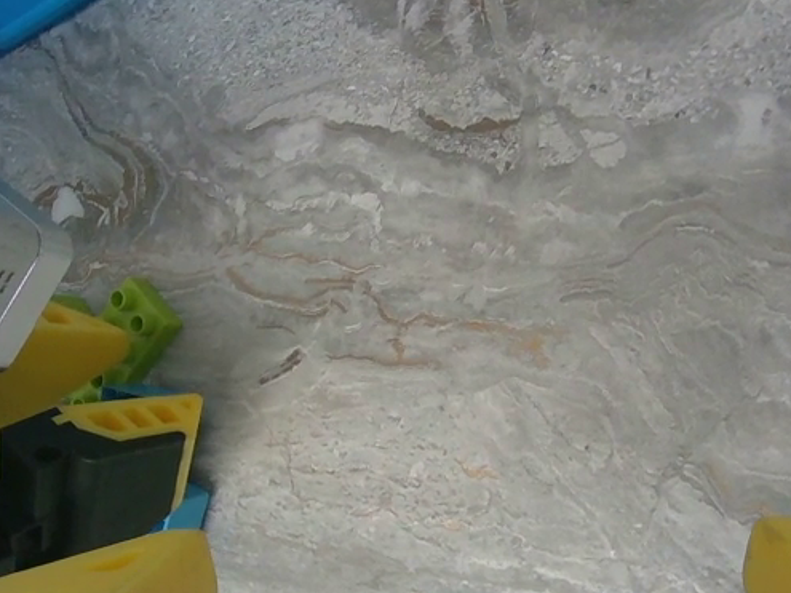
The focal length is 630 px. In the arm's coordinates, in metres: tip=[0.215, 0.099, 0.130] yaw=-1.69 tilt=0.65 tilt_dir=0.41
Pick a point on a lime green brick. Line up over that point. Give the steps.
Lime green brick: at (138, 309)
Spot straight below the gripper: (610, 461)
Error right in the image ≈ -0.192 m
Error up in the image ≈ 0.060 m
Image right, in the arm's axes = (cos(yaw), sin(yaw)) = (cos(-1.69), sin(-1.69)) = (-0.119, -0.993)
Image up, in the arm's axes = (-sin(yaw), cos(yaw)) = (0.993, -0.119)
Move = error right · image right + error up · image up = -0.192 · (-0.119, -0.993) + 0.060 · (0.993, -0.119) = (0.082, 0.184) m
New position = tip + move = (0.215, 0.099) + (0.082, 0.184) = (0.297, 0.283) m
Distance to move = √(0.082² + 0.184²) = 0.201 m
Already lined up (within 0.02 m)? 0.201 ≥ 0.02, so no
